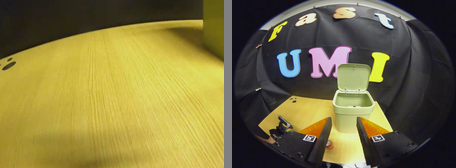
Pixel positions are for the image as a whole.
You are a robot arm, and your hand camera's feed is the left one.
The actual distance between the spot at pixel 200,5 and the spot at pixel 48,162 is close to 0.63 m.
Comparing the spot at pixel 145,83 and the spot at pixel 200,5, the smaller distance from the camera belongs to the spot at pixel 145,83.
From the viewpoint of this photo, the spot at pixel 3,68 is 0.46 m away.
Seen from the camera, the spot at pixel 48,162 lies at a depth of 0.16 m.
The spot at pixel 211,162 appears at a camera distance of 0.13 m.
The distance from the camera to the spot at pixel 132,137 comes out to 0.18 m.
